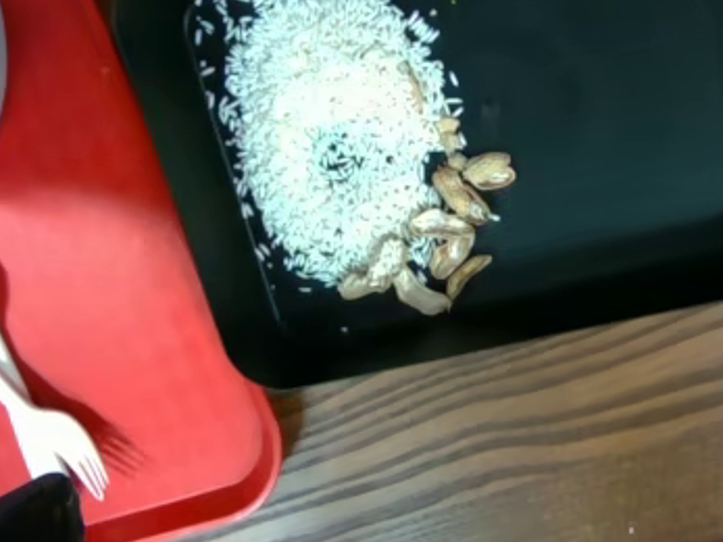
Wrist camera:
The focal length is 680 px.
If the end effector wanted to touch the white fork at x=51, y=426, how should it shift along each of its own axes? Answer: 189 mm to the left, 157 mm down, 215 mm forward
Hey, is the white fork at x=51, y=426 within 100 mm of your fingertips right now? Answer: No
